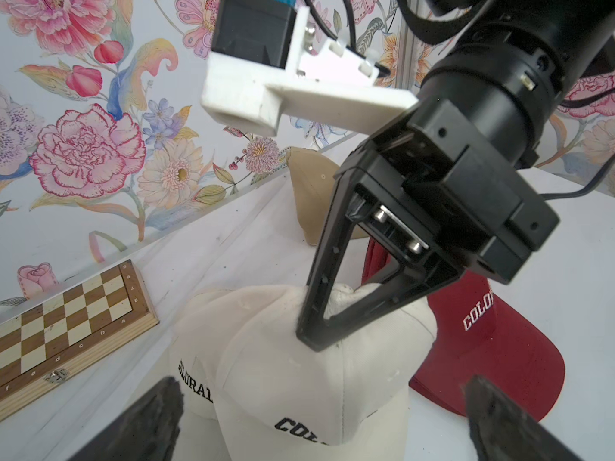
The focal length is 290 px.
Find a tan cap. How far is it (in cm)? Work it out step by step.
Pixel: (312, 168)
Endpoints: (299, 223), (316, 150)
Apparent span = √((316 - 299)² + (223 - 150)²) = 75 px
Physical span ≈ 12.1 cm
Distance from the camera = focal length · physical span / apparent span = 290 · 12.1 / 75 = 46.8 cm
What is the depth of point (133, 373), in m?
0.37
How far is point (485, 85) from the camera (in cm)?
11.9
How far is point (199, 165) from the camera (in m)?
0.57
